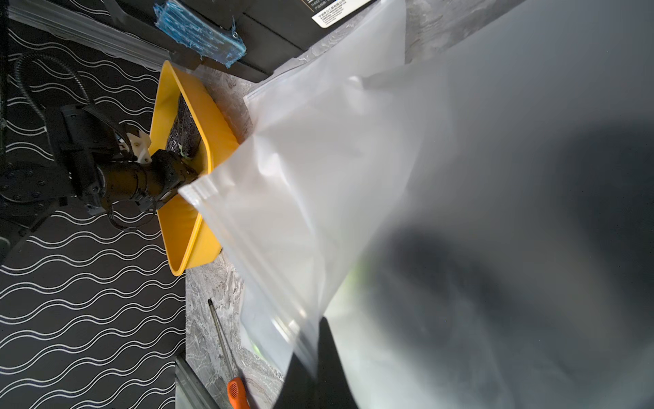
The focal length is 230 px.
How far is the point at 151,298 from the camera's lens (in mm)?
561

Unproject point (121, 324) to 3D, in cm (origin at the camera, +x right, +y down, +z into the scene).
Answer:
(-44.3, 26.4, 51.8)

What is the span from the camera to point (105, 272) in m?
0.506

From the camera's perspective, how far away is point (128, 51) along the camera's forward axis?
55.0cm

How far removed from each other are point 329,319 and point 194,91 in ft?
1.317

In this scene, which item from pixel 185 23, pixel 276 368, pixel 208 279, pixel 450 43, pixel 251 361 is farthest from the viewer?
pixel 208 279

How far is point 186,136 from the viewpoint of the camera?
1.559 feet

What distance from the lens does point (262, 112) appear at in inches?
12.89

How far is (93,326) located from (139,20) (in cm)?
58.0

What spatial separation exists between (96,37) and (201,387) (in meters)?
0.747

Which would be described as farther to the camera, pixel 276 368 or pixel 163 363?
pixel 163 363

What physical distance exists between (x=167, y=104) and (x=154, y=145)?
0.348 ft

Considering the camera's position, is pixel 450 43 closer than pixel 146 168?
Yes

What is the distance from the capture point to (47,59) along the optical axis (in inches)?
18.44

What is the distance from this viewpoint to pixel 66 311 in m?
0.460

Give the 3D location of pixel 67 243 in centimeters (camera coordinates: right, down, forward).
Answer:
(-51.3, 8.3, 47.0)

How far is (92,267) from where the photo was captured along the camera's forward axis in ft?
1.614

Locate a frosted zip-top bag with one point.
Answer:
[318,177]
